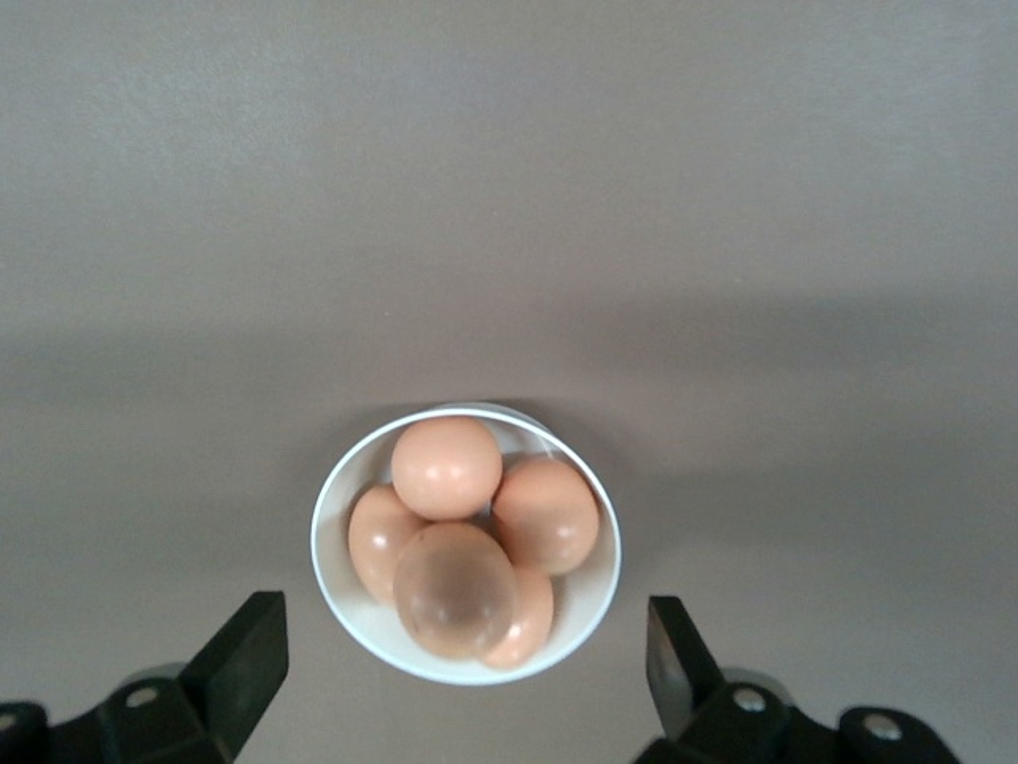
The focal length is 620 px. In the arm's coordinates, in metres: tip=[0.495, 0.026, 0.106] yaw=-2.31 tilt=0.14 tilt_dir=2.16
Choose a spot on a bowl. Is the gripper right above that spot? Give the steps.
Bowl: at (344, 588)
Where the gripper would land: (488, 499)
Offset right in the image ≈ -0.061 m
Offset up in the image ≈ -0.046 m
Image right, in the arm's axes = (cos(yaw), sin(yaw)) = (cos(-2.31), sin(-2.31)) = (-0.674, -0.739)
Image up, in the arm's axes = (-sin(yaw), cos(yaw)) = (0.739, -0.674)
Move = offset right × image right + offset up × image up = -0.061 × (-0.674, -0.739) + (-0.046) × (0.739, -0.674) = (0.007, 0.076) m
Goal = tip + move = (0.495, 0.026) + (0.007, 0.076) = (0.502, 0.102) m
Length of the move = √(0.007² + 0.076²) = 0.076 m
Lined up (within 0.02 m)? 0.076 ≥ 0.02, so no
